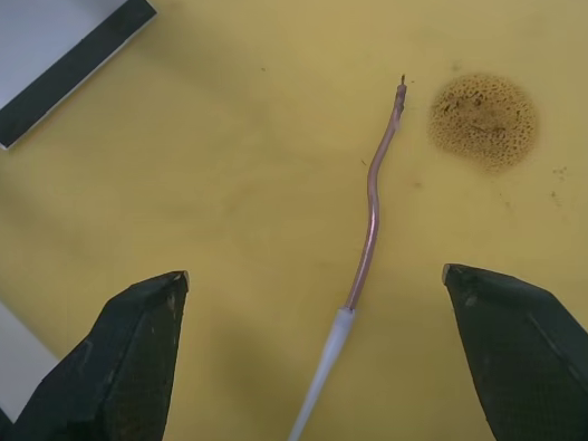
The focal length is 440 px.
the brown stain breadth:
3.7 centimetres
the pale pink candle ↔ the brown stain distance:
5.7 centimetres
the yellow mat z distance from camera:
15.0 centimetres
